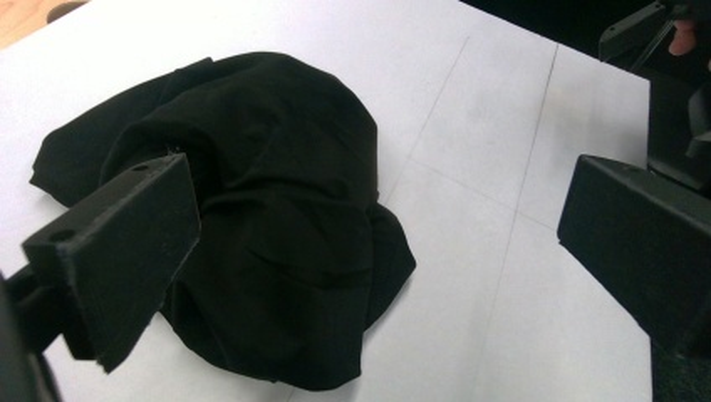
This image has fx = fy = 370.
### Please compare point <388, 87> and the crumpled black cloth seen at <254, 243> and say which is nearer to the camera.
The crumpled black cloth seen at <254, 243>.

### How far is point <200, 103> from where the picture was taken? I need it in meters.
Roughly 0.185 m.

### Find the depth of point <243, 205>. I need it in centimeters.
Roughly 17.3 cm.

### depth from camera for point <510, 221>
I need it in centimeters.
Roughly 27.4 cm.

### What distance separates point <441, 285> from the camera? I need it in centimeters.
Roughly 23.7 cm.

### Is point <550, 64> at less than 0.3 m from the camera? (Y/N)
N.

